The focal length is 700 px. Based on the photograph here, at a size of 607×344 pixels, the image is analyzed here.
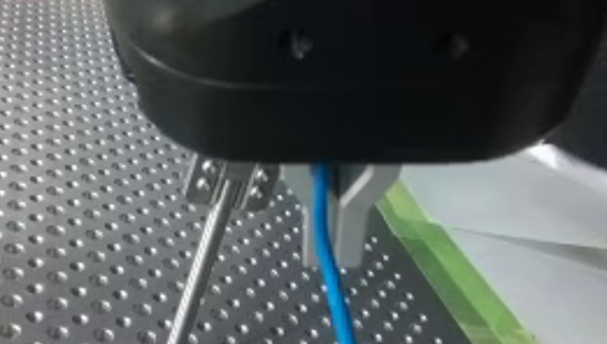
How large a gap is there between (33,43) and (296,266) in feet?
1.05

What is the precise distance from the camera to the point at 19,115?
18.64 inches

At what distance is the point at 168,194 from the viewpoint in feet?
1.47

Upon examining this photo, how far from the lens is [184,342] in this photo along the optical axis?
0.907 ft

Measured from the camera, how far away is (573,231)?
62.6 cm

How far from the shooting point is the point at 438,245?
51.0 cm

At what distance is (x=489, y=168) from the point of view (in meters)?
0.72

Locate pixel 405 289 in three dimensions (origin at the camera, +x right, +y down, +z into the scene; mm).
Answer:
(64, 74, 441)

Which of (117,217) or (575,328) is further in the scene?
(575,328)

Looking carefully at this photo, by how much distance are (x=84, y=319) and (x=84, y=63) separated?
1.036ft

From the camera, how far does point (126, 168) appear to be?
18.04 inches

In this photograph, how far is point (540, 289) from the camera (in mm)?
508

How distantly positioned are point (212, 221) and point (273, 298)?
0.473 ft

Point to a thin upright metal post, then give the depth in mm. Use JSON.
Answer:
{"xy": [187, 305], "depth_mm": 268}

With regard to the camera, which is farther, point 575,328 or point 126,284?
point 575,328

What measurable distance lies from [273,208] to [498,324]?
0.16 m

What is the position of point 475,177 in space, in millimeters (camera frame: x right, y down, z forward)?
(163, 6, 678)

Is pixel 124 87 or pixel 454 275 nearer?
pixel 454 275
